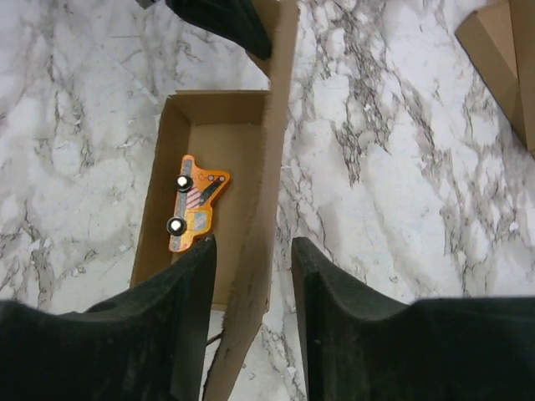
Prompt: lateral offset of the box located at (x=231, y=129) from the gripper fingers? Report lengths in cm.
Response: 2.8 left

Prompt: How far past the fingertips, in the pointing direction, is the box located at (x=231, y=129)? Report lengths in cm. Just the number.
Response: 18.4

